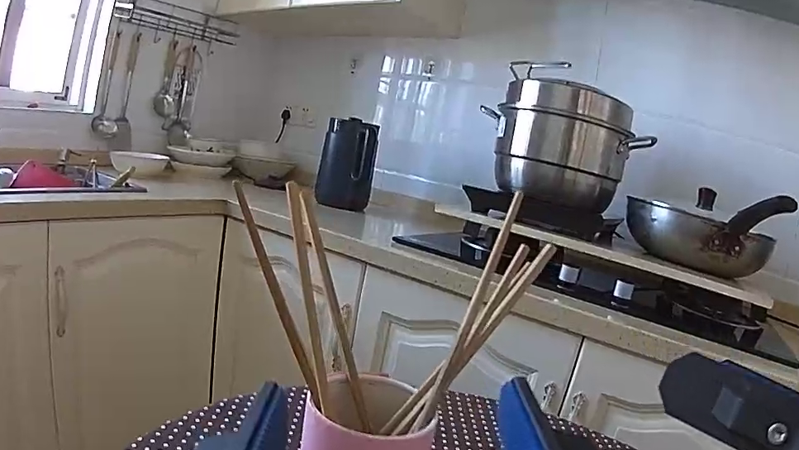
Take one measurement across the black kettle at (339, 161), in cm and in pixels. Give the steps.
Real span ≈ 13.8 cm
Edge pixels: (320, 158), (373, 167)
Span in pixels = sqrt((373 - 320)^2 + (167 - 158)^2) = 54 px
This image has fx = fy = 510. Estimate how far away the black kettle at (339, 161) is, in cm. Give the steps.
Depth = focal length * real span / span in pixels = 510 * 13.8 / 54 = 130.3 cm
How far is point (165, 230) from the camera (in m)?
0.998
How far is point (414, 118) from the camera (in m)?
1.529
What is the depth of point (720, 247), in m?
0.721
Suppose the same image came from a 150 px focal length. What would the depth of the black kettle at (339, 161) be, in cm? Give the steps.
Depth = focal length * real span / span in pixels = 150 * 13.8 / 54 = 38.3 cm
